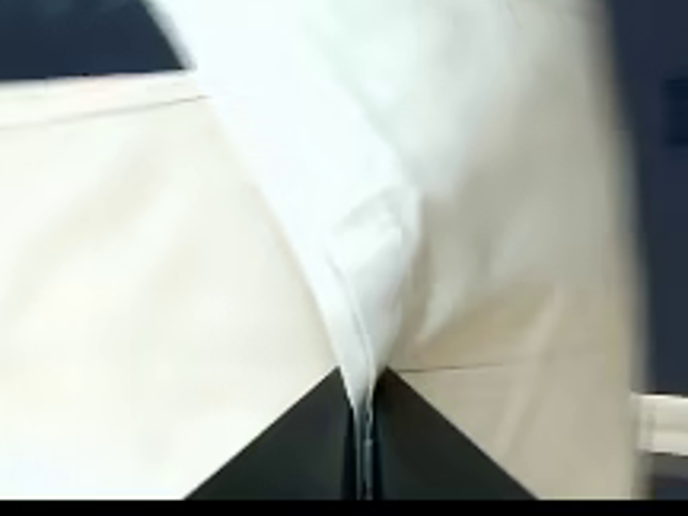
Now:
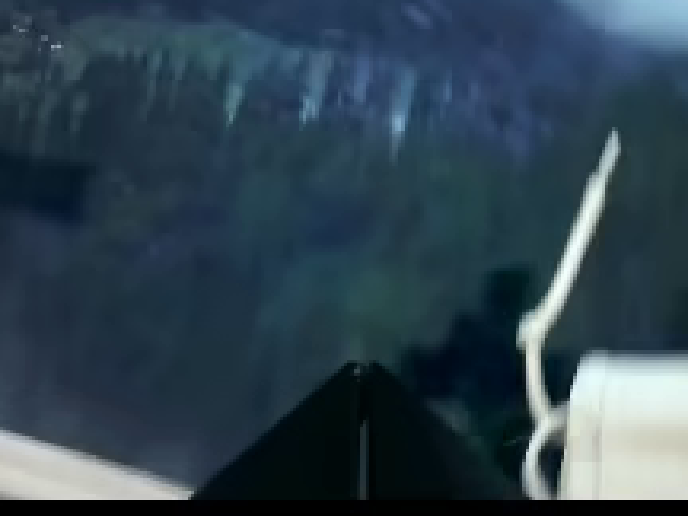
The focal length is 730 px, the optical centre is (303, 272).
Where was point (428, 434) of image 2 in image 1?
on the gripper
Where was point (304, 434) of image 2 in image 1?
on the gripper
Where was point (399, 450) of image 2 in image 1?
on the gripper
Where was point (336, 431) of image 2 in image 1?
on the gripper
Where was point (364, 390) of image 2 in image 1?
on the gripper
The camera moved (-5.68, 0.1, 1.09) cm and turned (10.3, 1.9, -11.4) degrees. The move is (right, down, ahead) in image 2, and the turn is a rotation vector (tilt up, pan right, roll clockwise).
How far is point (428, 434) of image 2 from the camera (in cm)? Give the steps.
In image 1: it moves with the camera, so can't triangulate
Depth by eye ≈ 12.6 cm
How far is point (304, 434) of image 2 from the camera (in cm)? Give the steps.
In image 1: it moves with the camera, so can't triangulate
Depth by eye ≈ 12.5 cm
